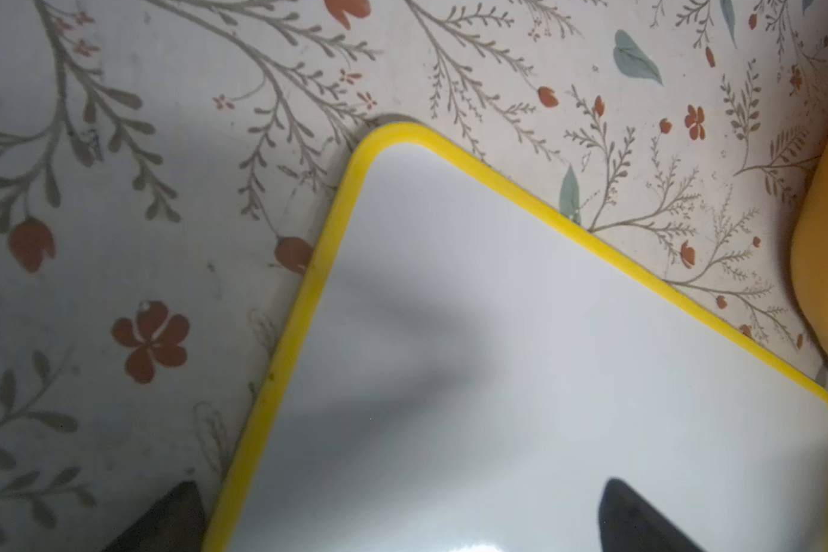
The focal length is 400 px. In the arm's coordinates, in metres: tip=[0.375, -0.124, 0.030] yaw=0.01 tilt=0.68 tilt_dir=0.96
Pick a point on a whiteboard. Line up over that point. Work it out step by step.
Whiteboard: at (492, 369)
Spot straight below the gripper: (366, 467)
Error right in the picture ≈ 0.043 m
Error up in the picture ≈ 0.023 m
Picture right, in the arm's axes = (cos(yaw), sin(yaw)) = (cos(0.01), sin(0.01)) = (1.000, 0.010)
Picture up, in the arm's axes = (-sin(yaw), cos(yaw)) = (-0.010, 1.000)
Move = error right · picture right + error up · picture up = 0.043 · (1.000, 0.010) + 0.023 · (-0.010, 1.000) = (0.043, 0.023) m
Goal = tip + move = (0.375, -0.124) + (0.043, 0.023) = (0.418, -0.101) m
Length of the move = √(0.043² + 0.023²) = 0.049 m
Already lined up (within 0.02 m)? 0.049 ≥ 0.02, so no
